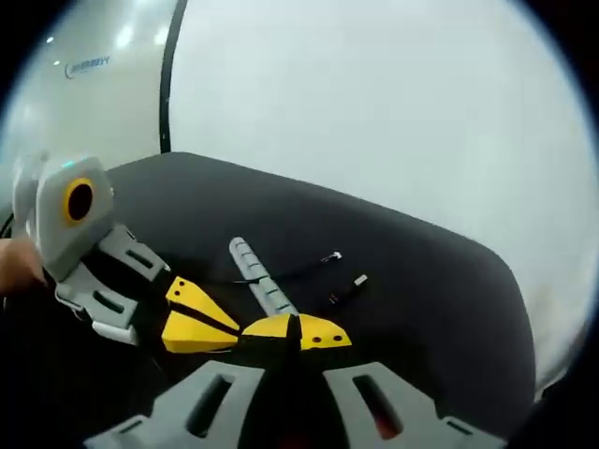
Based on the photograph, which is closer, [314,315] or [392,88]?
[314,315]

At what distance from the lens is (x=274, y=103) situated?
385 mm

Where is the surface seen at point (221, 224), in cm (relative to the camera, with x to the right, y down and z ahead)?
(-9.7, 0.1, 24.2)

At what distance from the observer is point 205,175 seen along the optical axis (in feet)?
1.38

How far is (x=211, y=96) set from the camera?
1.601ft

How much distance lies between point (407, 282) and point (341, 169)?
0.25 m

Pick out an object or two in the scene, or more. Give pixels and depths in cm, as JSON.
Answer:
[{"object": "rack", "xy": [262, 281], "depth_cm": 15.7}]

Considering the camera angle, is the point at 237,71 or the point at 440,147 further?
the point at 237,71

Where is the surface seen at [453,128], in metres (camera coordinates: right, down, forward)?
(0.249, -0.153, 0.213)

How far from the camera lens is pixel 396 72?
0.23 m

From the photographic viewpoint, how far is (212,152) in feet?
1.88

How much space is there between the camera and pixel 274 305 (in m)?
0.14

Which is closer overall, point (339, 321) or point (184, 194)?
point (339, 321)

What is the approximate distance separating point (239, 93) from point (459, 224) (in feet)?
1.92

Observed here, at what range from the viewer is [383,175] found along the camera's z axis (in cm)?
32.1

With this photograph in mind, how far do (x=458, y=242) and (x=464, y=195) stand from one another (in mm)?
80

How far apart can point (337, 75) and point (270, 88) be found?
16.4 centimetres

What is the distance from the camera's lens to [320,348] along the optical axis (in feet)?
0.24
